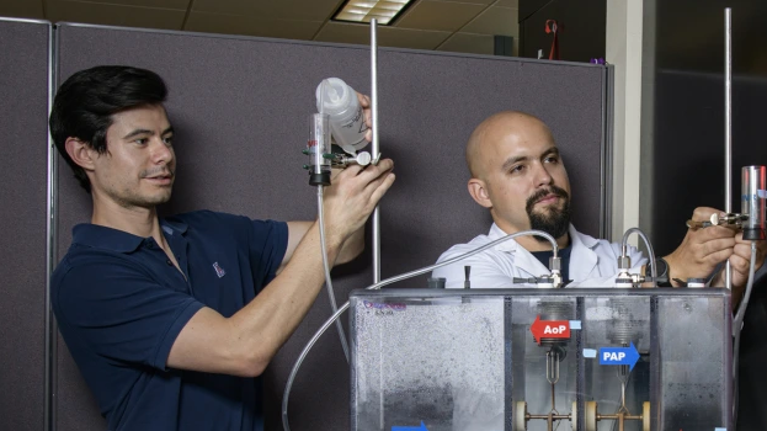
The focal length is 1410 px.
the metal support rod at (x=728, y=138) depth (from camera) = 2.0 m
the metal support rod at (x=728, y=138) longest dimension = 0.4 m
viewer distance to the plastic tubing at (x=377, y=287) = 1.9 m
